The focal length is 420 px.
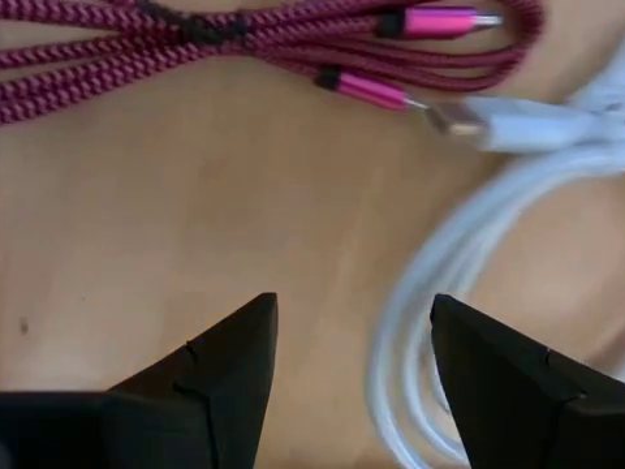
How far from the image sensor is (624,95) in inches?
5.00

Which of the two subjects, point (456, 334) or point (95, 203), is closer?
point (456, 334)

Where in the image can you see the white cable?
(518, 248)

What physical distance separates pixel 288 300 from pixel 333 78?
72mm

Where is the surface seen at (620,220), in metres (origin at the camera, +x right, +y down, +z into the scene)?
(0.115, -0.005, 0.155)

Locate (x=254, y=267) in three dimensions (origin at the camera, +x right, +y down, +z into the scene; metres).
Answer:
(-0.018, 0.011, 0.134)

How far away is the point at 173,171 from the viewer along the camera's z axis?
116 mm

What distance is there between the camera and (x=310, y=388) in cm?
16.3

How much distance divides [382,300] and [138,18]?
4.42 inches

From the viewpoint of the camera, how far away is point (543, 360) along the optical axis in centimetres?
6.9

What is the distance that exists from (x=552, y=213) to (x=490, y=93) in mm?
53

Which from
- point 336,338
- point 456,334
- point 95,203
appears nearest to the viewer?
point 456,334

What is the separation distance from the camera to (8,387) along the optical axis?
133mm

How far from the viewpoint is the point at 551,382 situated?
0.062m

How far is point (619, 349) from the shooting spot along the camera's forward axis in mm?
180

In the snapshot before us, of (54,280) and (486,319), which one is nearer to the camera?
(486,319)

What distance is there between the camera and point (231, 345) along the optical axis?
0.075m

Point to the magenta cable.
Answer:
[83,82]

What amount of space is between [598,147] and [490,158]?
0.031 m
